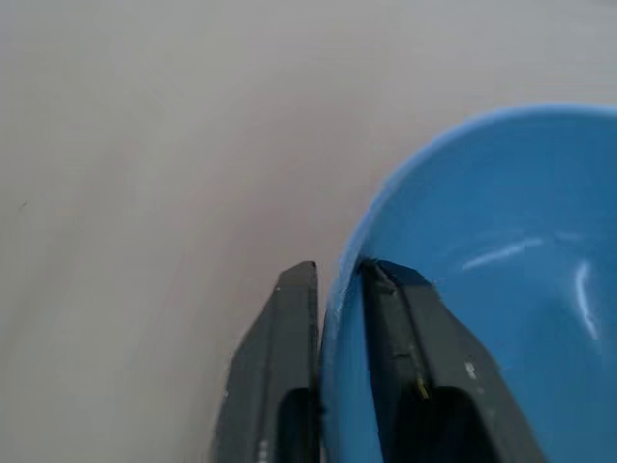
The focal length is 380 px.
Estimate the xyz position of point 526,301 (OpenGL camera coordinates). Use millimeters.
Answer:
(71, -22, -119)

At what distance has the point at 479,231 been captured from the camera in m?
0.116

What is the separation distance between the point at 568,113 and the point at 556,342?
0.226 ft

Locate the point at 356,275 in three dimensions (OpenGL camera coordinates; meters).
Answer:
(0.012, -0.010, -0.087)

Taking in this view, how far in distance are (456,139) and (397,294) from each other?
1.66 inches

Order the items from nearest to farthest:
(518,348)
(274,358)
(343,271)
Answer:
(274,358) → (343,271) → (518,348)

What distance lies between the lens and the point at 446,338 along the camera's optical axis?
6.4 centimetres

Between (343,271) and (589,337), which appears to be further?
(589,337)

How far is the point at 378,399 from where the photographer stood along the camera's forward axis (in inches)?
2.91

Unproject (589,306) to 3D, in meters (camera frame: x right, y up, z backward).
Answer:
(0.090, -0.024, -0.118)

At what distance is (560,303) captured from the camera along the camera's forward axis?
0.119 meters

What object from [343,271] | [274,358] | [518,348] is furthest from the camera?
[518,348]

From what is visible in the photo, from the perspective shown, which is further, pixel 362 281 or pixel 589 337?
pixel 589 337

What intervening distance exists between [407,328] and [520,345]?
7.1 cm

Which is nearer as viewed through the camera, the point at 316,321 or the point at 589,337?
the point at 316,321

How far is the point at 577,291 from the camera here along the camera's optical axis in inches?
4.72

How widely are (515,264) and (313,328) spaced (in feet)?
0.279

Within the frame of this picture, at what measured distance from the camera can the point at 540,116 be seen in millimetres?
94

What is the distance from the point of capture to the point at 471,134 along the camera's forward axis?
9.2cm

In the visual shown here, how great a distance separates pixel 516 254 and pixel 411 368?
0.258 ft

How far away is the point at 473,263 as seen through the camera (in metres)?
0.119

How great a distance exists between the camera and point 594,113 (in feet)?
0.313
